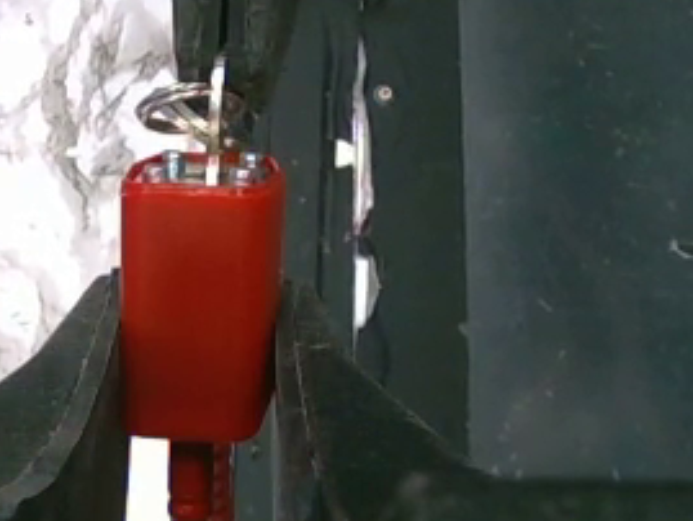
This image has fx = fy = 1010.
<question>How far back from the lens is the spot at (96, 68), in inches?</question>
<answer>~21.8 in</answer>
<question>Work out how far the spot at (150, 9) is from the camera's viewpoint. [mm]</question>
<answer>~567 mm</answer>
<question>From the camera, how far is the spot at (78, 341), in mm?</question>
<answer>~116 mm</answer>
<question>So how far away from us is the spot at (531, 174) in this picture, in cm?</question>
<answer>~59.3 cm</answer>
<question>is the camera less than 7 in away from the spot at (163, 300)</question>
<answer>yes</answer>
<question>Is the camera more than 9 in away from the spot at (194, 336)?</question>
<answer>no</answer>
